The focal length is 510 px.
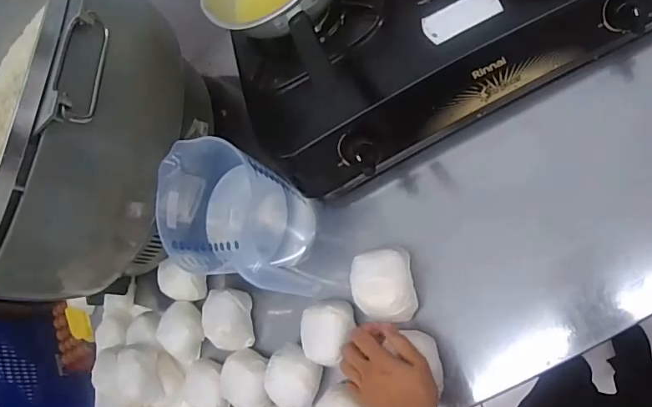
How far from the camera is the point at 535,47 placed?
515mm

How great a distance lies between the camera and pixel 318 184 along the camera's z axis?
64.7cm

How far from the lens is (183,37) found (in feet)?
3.15

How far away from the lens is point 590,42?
0.51 metres

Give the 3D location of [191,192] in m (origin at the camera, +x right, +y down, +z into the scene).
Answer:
(-0.196, -0.013, 0.717)

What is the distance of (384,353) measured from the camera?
550mm

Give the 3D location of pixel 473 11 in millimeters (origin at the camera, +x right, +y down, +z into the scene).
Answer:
(155, -215, 527)

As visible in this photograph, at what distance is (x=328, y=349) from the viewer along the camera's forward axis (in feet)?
1.96

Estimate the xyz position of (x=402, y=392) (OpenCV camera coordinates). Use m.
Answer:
(0.069, 0.196, 0.506)

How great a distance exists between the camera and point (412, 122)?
57.6 centimetres

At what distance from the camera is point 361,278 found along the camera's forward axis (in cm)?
59.1

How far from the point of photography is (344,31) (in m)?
0.62
